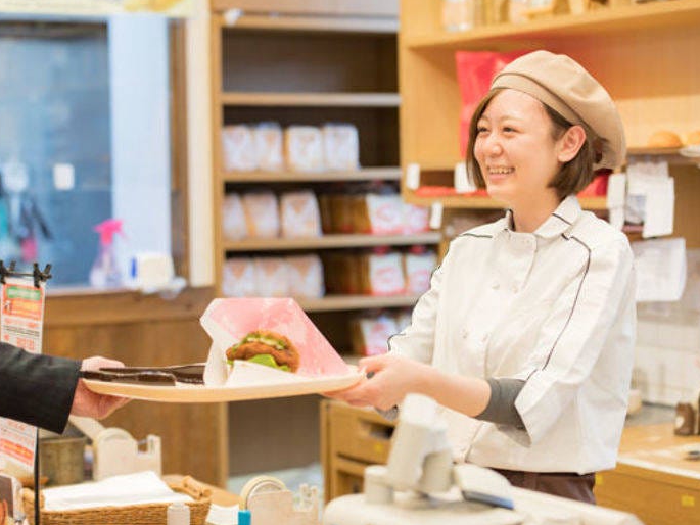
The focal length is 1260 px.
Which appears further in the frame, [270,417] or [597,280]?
[270,417]

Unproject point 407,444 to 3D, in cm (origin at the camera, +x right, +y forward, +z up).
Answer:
(6, 132, -19)

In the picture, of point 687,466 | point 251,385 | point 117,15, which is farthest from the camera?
point 117,15

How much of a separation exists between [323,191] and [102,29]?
1.30m

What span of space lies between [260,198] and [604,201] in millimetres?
2254

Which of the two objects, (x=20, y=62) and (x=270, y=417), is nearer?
(x=20, y=62)

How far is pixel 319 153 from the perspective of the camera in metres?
5.48

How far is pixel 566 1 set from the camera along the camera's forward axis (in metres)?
3.79

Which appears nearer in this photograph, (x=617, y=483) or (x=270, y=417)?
(x=617, y=483)

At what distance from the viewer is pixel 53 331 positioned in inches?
189

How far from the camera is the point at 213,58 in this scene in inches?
200

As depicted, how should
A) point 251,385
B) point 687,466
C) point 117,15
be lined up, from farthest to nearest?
point 117,15 > point 687,466 > point 251,385

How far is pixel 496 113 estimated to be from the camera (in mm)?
2189

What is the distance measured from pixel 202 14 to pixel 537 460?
11.0ft

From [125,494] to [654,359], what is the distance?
1894 mm

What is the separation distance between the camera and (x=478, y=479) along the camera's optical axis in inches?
54.7

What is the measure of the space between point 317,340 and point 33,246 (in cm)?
306

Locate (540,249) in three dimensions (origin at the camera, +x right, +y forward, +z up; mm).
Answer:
(331, 2193, 22)

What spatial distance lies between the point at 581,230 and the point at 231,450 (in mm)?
3873

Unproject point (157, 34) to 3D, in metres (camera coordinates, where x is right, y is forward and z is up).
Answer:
(-0.77, 5.03, 0.91)

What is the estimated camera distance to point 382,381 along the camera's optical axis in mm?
1929

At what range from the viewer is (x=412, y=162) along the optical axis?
13.8 ft

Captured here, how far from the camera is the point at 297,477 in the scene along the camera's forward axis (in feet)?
18.8
